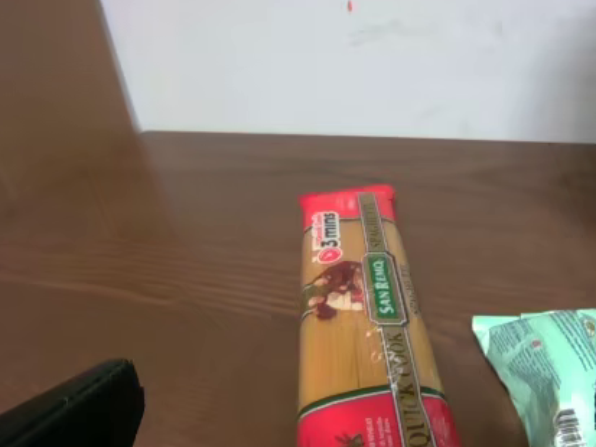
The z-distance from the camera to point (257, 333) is 35.4 centimeters.
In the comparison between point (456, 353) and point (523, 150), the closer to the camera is point (456, 353).
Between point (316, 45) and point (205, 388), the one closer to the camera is point (205, 388).
